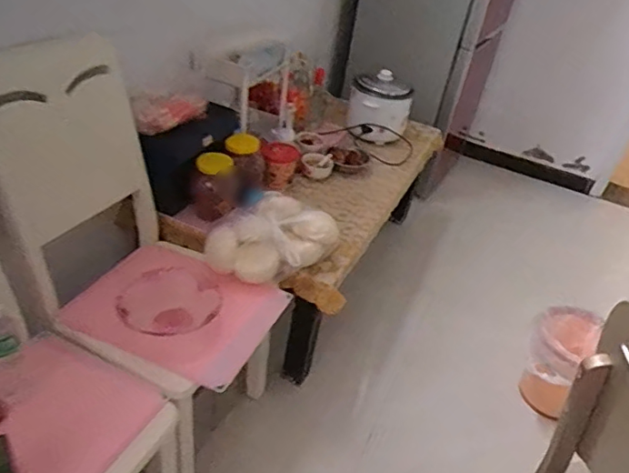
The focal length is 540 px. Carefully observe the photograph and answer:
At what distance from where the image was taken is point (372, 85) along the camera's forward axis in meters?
1.937

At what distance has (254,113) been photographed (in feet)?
5.375

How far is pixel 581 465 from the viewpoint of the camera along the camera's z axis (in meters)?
1.020

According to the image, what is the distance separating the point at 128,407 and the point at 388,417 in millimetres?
894

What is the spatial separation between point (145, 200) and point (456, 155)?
71.50 inches

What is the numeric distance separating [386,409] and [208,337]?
0.768 metres

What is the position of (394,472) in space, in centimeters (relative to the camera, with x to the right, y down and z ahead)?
(23.5, 69.0, 157.6)

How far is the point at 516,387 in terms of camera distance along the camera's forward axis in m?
1.705

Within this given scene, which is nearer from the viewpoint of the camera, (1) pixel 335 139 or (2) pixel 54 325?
(2) pixel 54 325

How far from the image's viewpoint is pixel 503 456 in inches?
62.50

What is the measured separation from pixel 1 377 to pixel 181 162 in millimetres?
671

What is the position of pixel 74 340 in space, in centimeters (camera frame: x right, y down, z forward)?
(-47.6, 20.6, 106.6)

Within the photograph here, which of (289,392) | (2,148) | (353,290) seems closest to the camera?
(2,148)

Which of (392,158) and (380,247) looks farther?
(380,247)

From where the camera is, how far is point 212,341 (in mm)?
1155

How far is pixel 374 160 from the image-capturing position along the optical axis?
1.771 meters

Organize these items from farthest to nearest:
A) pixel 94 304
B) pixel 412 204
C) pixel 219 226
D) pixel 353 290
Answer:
1. pixel 412 204
2. pixel 353 290
3. pixel 219 226
4. pixel 94 304

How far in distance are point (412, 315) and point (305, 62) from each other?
975 mm

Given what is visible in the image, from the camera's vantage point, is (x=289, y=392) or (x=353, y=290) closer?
(x=289, y=392)

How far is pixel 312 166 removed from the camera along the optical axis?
1747mm

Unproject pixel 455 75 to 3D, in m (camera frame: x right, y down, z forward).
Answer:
(0.568, -0.648, 2.165)

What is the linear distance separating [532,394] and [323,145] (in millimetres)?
1072

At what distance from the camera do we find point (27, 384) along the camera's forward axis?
1008mm
